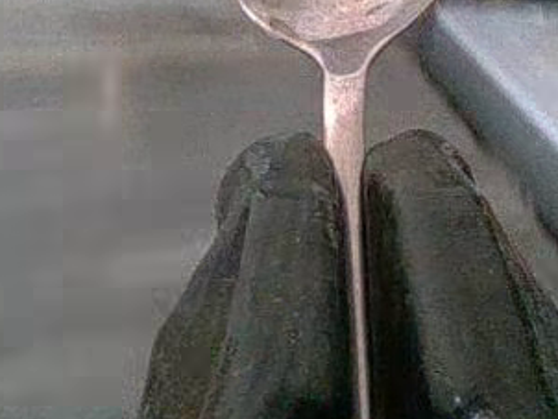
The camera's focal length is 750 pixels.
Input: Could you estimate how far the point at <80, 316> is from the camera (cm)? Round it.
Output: 23cm
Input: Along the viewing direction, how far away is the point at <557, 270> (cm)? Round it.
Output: 27cm
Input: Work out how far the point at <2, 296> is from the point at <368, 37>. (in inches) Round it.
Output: 6in
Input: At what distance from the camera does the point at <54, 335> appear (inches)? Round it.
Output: 9in
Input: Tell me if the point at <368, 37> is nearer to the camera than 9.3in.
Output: yes
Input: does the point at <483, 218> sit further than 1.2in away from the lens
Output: yes
